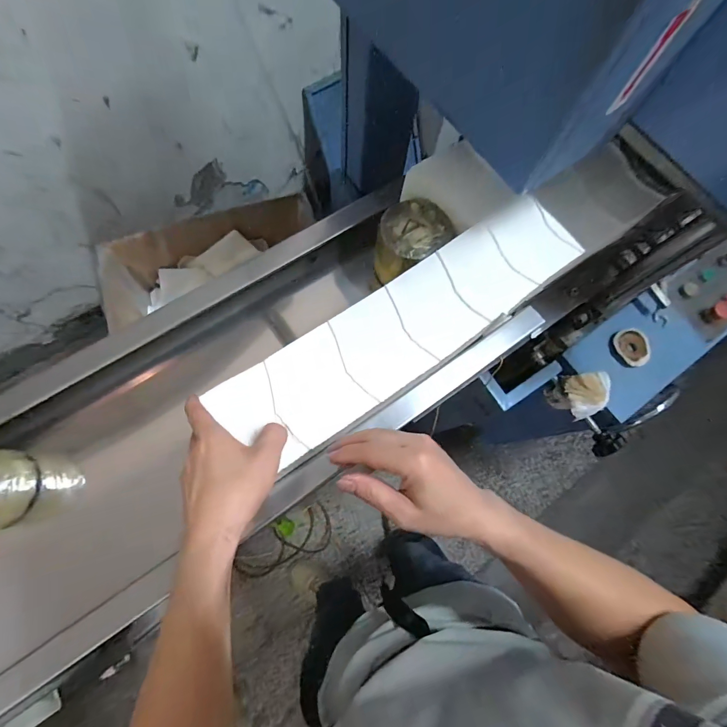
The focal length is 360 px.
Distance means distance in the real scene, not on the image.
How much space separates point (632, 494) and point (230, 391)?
5.654 ft

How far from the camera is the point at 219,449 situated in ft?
1.027

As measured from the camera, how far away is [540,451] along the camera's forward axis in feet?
4.774

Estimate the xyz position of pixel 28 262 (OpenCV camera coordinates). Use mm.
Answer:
(-977, -295, 1061)

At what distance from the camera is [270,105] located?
3.795 ft

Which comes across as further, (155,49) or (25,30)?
(155,49)

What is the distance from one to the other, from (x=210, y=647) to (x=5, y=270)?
129.7 cm

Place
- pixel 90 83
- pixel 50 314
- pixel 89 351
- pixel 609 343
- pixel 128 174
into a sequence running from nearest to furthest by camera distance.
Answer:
pixel 89 351 → pixel 609 343 → pixel 90 83 → pixel 128 174 → pixel 50 314

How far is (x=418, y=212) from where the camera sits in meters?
0.485

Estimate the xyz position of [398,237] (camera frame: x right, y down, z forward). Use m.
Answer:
(0.045, -0.165, 0.475)

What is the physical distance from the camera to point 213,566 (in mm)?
269

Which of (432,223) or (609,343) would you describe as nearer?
(432,223)

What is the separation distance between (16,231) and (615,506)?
2257 millimetres

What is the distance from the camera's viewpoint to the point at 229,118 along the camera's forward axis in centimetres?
111.5

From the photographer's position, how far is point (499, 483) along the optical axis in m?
1.421

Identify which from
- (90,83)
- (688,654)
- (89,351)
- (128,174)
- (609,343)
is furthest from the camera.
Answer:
(128,174)

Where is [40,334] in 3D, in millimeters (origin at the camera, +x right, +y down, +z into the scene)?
(-1171, -106, 1320)

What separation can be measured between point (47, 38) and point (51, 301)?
2.648 ft

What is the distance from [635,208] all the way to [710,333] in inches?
18.29

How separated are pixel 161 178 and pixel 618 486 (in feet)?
6.624

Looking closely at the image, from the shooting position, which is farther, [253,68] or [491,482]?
[491,482]

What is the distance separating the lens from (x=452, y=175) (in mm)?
472

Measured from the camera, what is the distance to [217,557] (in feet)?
0.891
